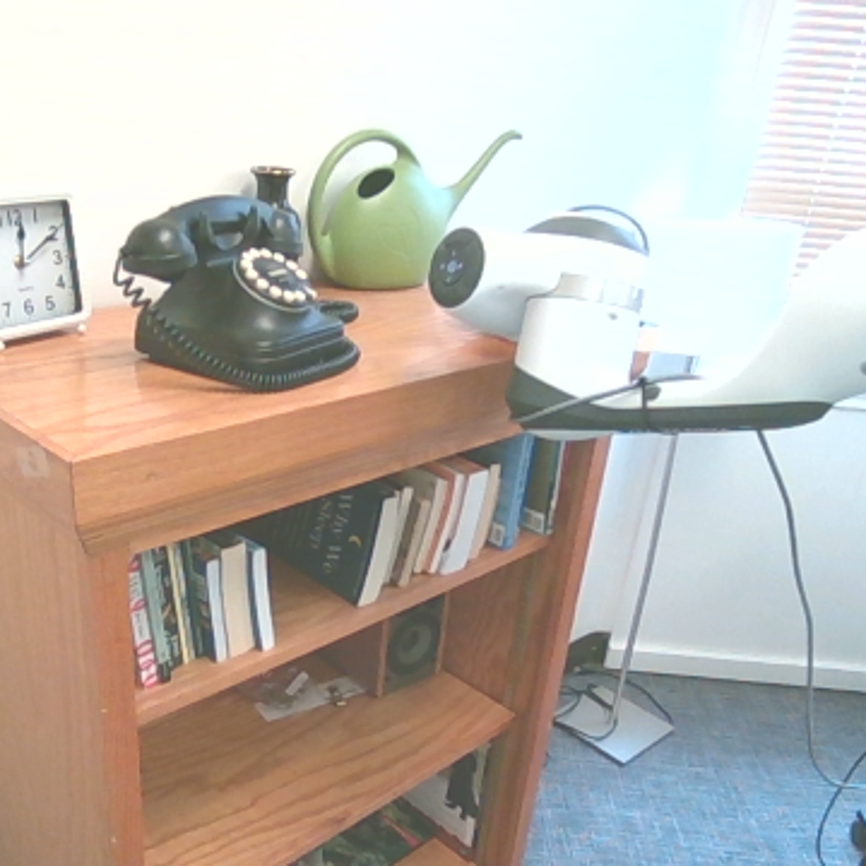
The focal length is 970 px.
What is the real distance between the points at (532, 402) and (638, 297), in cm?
11.8
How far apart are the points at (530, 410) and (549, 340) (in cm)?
5.9
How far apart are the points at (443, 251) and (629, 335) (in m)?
0.17
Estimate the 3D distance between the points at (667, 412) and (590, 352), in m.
0.08
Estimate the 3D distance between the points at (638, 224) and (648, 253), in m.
0.19
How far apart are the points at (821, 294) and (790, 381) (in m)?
0.06
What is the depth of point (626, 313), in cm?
79.3
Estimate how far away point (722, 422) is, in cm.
72.8
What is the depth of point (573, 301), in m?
0.79
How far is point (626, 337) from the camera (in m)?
0.80
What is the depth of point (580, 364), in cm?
79.5
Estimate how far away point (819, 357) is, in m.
0.66
